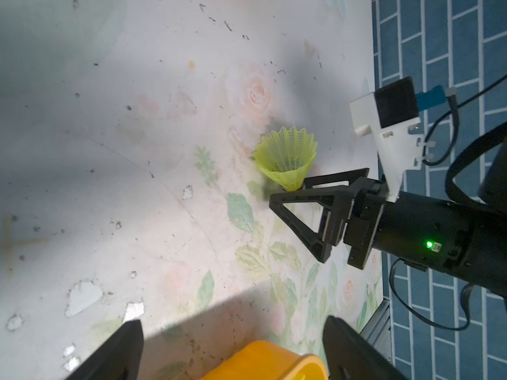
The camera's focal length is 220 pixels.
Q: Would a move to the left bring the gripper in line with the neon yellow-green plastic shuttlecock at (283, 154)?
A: no
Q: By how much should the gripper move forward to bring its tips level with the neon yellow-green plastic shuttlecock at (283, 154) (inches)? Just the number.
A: 7.0
